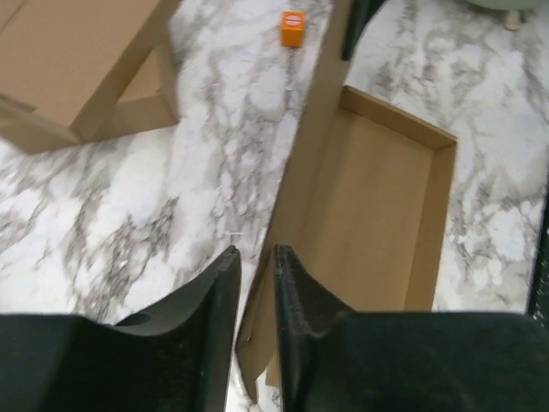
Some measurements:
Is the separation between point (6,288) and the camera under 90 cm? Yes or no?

yes

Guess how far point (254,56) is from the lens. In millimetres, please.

The camera is 457 mm from point (254,56).

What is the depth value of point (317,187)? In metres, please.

It's 0.329 m away.

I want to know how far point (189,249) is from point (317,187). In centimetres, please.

Somewhere around 15.2 cm.

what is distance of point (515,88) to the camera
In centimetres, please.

43.1 cm.

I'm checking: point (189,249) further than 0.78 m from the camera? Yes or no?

no

